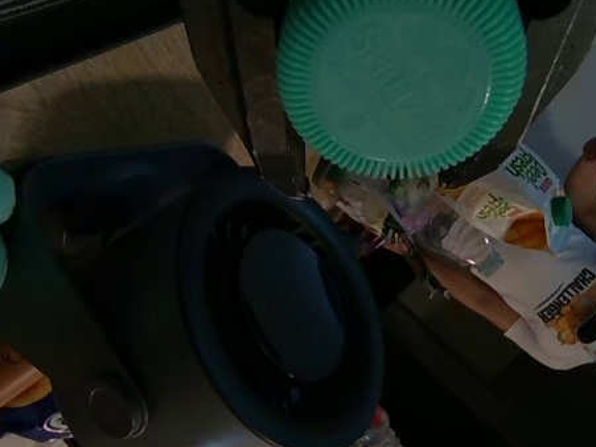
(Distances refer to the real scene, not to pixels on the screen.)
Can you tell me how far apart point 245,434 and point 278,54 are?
0.616ft

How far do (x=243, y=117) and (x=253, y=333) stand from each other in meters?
0.189

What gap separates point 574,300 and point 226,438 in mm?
1475

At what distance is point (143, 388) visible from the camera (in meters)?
0.227

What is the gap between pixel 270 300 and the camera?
0.893ft

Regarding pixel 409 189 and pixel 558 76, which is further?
pixel 409 189

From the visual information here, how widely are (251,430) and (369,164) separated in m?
0.174

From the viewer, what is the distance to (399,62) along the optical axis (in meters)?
0.065

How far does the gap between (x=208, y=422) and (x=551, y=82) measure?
19.3cm

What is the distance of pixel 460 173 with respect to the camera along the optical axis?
0.089 metres

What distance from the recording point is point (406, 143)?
73 mm

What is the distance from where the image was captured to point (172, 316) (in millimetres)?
226

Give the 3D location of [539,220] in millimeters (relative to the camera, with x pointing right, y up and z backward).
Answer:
(216, 3, -456)

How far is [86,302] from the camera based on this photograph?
23.7cm

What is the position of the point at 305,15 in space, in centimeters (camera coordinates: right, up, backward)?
(0.1, 2.5, -6.3)

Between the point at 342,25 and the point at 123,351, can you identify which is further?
the point at 123,351

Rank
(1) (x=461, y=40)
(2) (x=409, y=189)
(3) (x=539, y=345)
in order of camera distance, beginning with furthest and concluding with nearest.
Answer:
(3) (x=539, y=345) → (2) (x=409, y=189) → (1) (x=461, y=40)

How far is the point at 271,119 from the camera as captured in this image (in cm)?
8.0

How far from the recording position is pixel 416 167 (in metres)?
0.075

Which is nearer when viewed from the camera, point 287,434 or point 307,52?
point 307,52

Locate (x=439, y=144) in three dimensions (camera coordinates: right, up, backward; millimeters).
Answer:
(20, 11, -72)

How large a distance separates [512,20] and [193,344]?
187mm

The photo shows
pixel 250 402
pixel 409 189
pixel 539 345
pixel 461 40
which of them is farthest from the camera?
pixel 539 345
